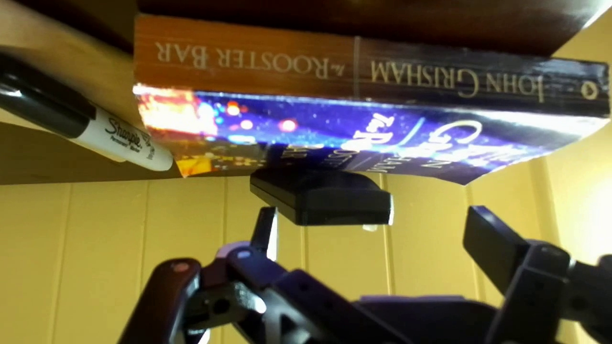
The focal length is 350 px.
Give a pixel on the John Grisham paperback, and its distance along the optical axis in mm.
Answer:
[373,74], 133 mm

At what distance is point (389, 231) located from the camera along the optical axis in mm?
361

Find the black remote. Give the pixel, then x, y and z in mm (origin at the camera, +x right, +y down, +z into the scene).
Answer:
(324, 198), at (9, 12, 181)

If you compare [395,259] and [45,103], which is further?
[395,259]

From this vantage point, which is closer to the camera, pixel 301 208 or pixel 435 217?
pixel 301 208

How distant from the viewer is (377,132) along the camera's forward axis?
14.9cm

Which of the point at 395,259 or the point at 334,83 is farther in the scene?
the point at 395,259

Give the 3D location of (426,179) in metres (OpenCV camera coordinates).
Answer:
(0.125, 0.006, 0.370)

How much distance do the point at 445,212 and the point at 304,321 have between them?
31.7cm

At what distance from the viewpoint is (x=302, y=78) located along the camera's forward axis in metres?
0.127

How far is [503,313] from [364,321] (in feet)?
0.106

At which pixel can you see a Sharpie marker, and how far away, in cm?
(126, 138), 20.1 cm

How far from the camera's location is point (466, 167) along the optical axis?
21.0cm

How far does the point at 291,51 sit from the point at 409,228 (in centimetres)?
27.8

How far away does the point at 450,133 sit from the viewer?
0.154 metres

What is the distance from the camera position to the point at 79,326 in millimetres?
346

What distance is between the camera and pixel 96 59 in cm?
13.7

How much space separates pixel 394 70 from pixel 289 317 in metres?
0.097

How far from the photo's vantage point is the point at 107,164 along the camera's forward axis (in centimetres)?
30.9

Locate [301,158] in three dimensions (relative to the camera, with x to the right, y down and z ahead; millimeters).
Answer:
(-4, -8, 193)
